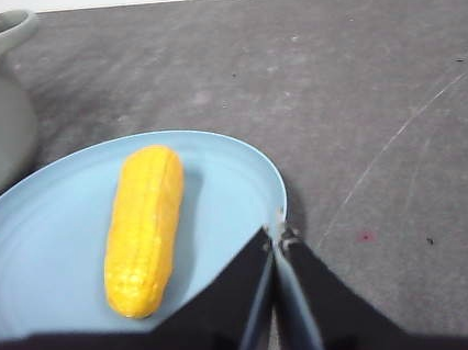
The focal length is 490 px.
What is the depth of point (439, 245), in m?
0.28
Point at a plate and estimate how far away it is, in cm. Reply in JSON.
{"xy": [15, 264], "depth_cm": 30.4}
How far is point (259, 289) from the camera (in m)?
0.10
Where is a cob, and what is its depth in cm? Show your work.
Position in the image: (144, 227)
Endpoints: (109, 226), (175, 235)
Size in pixels = sqrt((175 - 109)^2 + (235 - 226)^2) = 67 px
True size: about 3.6 cm
Depth = focal length * true size / size in pixels = 490 * 3.6 / 67 = 26.3 cm
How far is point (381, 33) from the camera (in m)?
0.56
